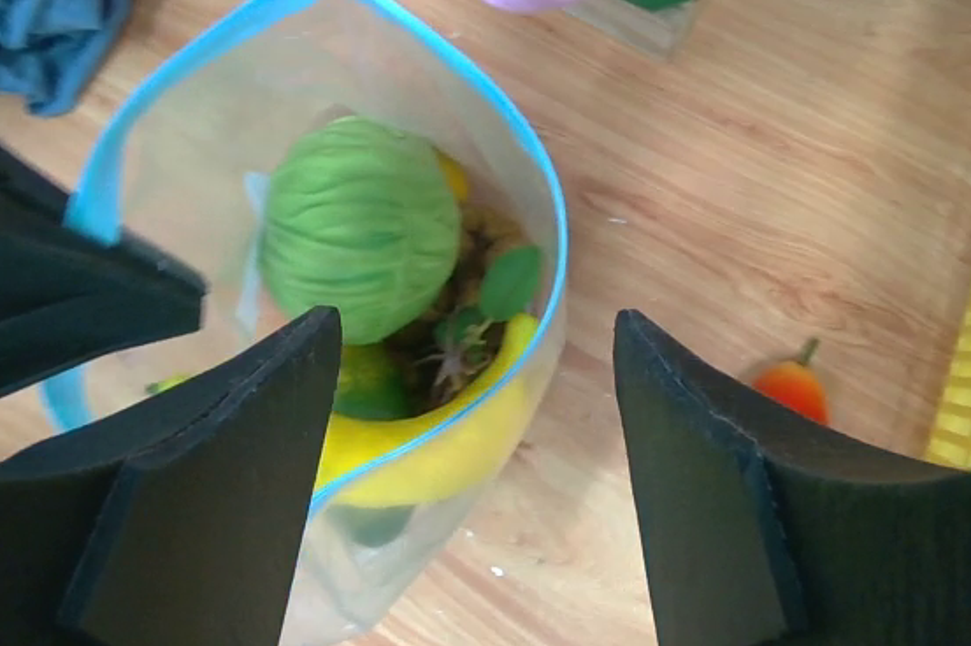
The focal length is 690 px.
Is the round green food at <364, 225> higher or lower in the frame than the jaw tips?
higher
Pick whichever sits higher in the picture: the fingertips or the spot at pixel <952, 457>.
the fingertips
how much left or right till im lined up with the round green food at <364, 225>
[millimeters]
46 millimeters left
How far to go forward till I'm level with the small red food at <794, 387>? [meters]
0.093 meters
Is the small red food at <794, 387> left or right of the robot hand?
right
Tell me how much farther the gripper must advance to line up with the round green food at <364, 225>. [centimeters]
8.8 centimeters
